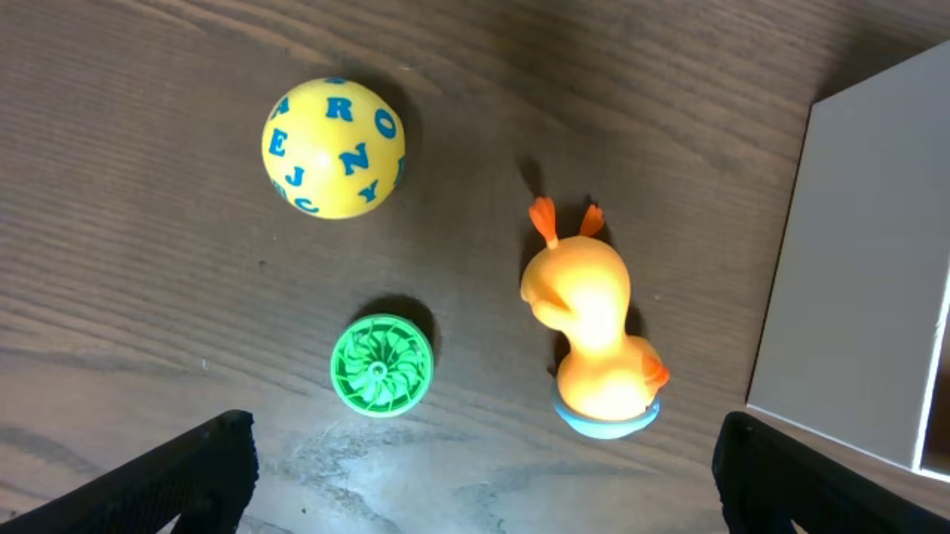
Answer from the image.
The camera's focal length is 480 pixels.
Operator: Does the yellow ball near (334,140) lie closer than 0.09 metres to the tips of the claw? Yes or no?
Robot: no
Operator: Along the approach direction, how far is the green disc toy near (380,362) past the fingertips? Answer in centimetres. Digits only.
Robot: 12.4
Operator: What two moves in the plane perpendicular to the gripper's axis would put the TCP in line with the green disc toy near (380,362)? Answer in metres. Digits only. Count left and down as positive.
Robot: +0.048, +0.076
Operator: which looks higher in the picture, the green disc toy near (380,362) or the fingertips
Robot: the green disc toy near (380,362)
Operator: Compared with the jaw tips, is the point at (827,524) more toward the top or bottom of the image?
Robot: bottom
